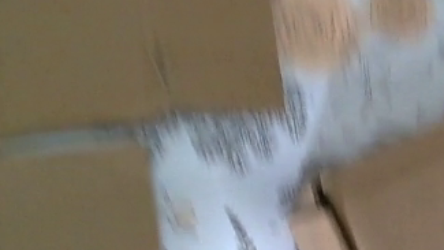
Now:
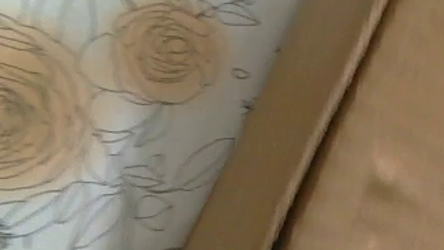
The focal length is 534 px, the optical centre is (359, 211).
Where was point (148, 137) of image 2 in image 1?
[383, 56]
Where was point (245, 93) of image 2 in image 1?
[441, 41]
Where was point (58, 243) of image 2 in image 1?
[327, 106]
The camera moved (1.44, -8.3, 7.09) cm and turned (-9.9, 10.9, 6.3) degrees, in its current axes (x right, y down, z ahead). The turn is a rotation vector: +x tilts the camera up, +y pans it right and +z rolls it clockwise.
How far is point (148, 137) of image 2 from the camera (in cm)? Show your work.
In image 1: (383, 56)
Lens distortion: small
Without the rotation = (383, 56) rotated by (9.9, -10.9, -6.3) degrees = (255, -49)
Parallax in y = -49 - 137 = -186 px
Pixels from centre = -49 - 211 = -260 px
Depth = (focal length · move down - pixels from centre · move ahead) / parallax = (534 · (-8.3) - (-260) · 7.09) / (-186) = (-4432.2 - (-1843.4)) / (-186) = -2588.8 / (-186) = 13.9 cm
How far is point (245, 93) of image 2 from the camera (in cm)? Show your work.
In image 1: (441, 41)
Lens distortion: small
Without the rotation = (441, 41) rotated by (9.9, -10.9, -6.3) degrees = (315, -69)
Parallax in y = -69 - 93 = -162 px
Pixels from centre = -69 - 211 = -280 px
Depth = (focal length · move down - pixels from centre · move ahead) / parallax = (534 · (-8.3) - (-280) · 7.09) / (-162) = (-4432.2 - (-1985.2)) / (-162) = -2447 / (-162) = 15.1 cm
